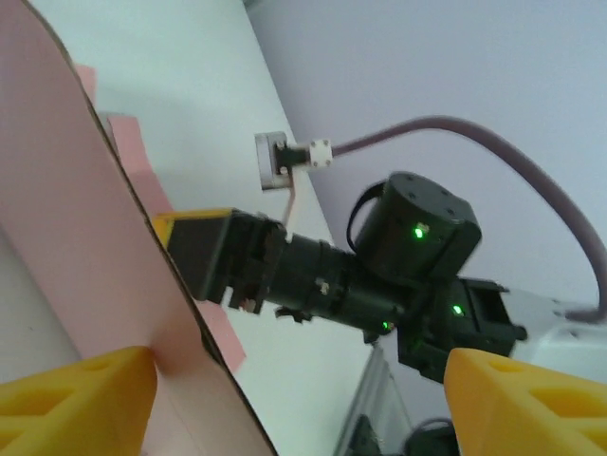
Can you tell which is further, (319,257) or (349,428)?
(349,428)

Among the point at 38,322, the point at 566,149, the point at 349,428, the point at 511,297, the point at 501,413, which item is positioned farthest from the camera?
the point at 566,149

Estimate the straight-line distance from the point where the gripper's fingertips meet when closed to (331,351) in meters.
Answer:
0.466

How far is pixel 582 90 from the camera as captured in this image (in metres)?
0.552

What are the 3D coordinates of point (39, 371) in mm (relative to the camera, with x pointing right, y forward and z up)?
(-142, 200, -78)

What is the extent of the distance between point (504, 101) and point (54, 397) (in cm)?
68.5

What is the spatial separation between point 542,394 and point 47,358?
0.768ft

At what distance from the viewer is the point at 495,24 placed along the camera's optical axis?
0.581 meters

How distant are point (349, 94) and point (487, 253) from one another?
1.223ft

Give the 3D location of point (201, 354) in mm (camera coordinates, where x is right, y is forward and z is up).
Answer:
(-23, 87, -30)

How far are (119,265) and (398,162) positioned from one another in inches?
24.73

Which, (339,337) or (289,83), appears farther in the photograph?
(289,83)

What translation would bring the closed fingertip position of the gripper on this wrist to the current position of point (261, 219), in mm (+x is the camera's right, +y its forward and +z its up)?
(-28, 152, 40)

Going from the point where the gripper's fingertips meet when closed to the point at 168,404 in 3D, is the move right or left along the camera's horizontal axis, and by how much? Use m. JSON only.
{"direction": "left", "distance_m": 0.038}

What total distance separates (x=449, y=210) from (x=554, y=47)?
510mm

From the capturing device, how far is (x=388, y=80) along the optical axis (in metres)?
0.653

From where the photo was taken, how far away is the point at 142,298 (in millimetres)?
93

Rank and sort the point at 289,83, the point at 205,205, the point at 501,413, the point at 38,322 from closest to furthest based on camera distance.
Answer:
the point at 501,413 < the point at 38,322 < the point at 205,205 < the point at 289,83

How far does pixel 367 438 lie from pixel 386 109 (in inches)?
20.71

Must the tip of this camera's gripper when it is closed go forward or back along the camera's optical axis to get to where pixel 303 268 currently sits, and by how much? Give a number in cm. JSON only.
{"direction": "forward", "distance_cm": 15.7}

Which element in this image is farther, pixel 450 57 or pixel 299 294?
pixel 450 57

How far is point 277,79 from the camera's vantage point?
0.725 meters

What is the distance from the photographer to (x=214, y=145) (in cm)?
43.0

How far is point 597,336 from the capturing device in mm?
267

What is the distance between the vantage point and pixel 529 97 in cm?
57.9

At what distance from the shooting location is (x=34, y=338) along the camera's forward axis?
20.3 cm

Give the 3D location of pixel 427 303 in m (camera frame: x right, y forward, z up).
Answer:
(0.088, 0.258, -0.052)
